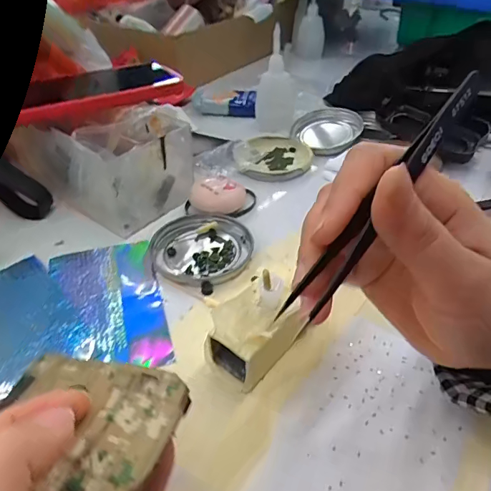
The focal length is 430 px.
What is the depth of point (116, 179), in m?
0.346
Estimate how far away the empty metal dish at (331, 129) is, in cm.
47.8
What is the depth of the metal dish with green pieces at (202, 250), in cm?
33.8
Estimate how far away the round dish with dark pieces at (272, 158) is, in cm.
44.5
